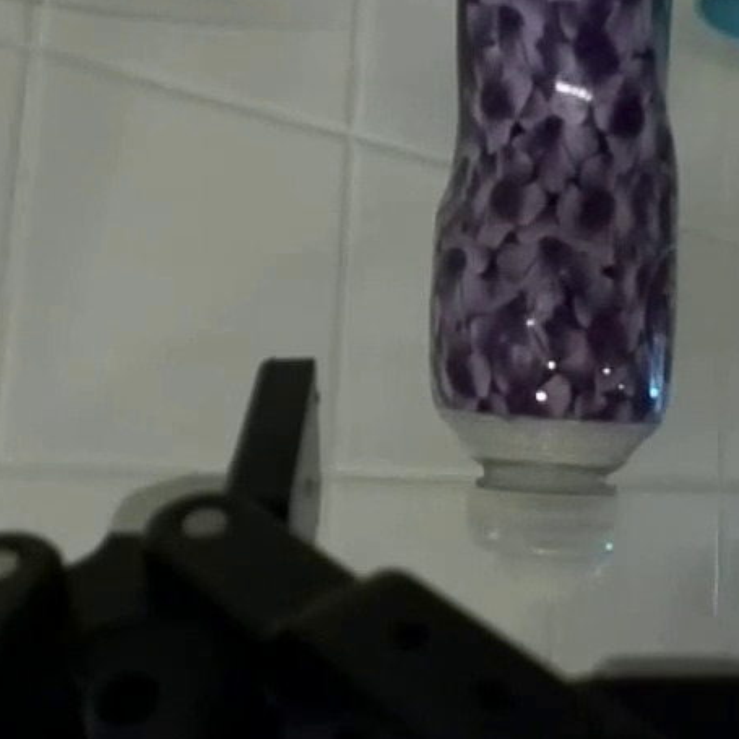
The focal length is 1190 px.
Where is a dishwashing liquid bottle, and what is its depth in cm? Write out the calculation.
Location: (561, 176)
Edges: (457, 67), (665, 75)
Apparent size = sqrt((665 - 457)^2 + (75 - 67)^2) = 208 px
Real size ≈ 3.9 cm
Distance = focal length * real size / apparent size = 1190 * 3.9 / 208 = 22.3 cm
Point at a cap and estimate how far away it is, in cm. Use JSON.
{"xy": [544, 527], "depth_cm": 22.6}
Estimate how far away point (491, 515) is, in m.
0.231
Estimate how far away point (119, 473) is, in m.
0.327
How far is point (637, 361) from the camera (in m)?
0.220
